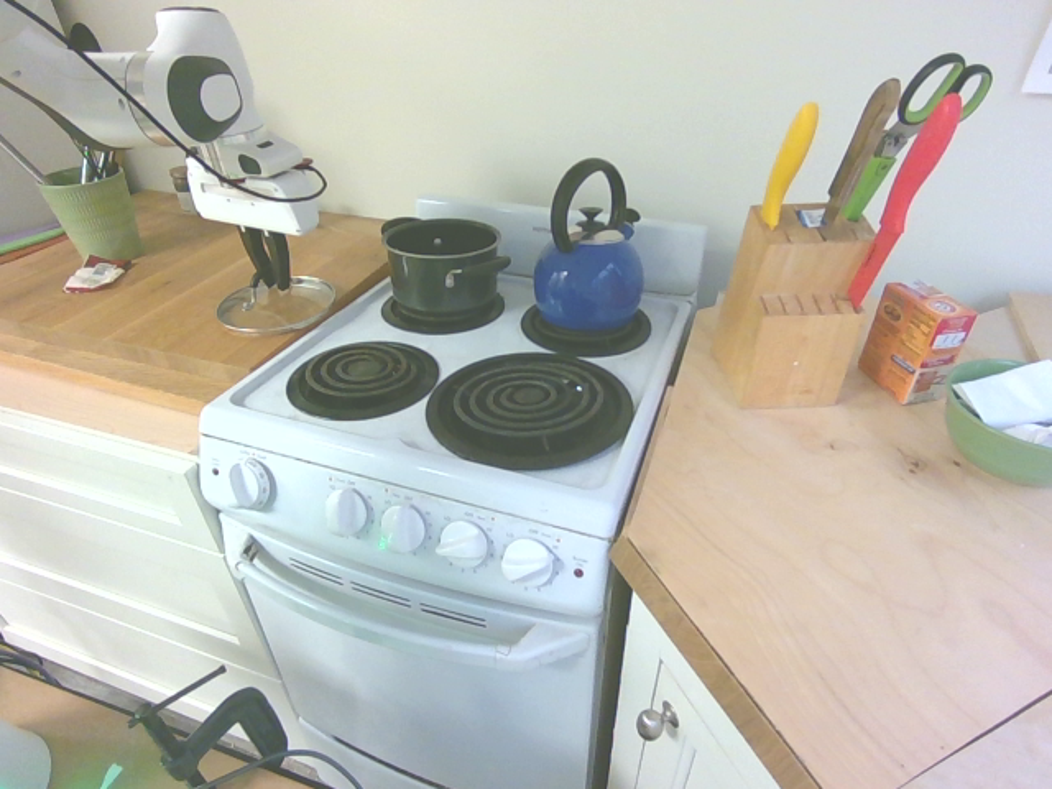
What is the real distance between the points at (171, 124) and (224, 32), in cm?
14.1
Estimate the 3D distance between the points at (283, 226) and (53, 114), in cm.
25.0
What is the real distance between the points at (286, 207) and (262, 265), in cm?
14.5
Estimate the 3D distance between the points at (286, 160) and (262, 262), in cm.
17.9
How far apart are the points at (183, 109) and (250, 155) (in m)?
0.107
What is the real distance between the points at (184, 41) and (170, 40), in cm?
1.4
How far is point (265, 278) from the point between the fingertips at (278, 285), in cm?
1.9
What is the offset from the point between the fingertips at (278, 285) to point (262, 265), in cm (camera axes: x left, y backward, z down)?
1.7, 1.7, -2.5
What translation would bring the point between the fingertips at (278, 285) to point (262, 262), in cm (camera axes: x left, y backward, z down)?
1.6, 1.8, -2.9
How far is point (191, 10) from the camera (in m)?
0.699
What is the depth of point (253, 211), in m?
0.838
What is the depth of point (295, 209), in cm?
80.0
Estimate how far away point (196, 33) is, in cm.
69.7
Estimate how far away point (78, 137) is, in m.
0.698
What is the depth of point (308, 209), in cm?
81.7
